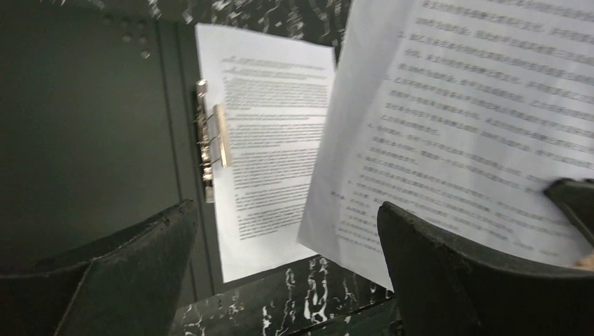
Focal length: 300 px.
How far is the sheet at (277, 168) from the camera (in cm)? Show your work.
Actual span ~ 29.6 cm
Edge pixels: (263, 34), (288, 262)
Span in the image = sqrt((288 - 263)**2 + (262 - 34)**2) = 229 px
Depth = focal length * actual span / span in the image = 300 * 29.6 / 229 = 38.8 cm
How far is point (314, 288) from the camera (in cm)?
42.0
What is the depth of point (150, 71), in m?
0.310
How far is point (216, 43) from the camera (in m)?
0.351
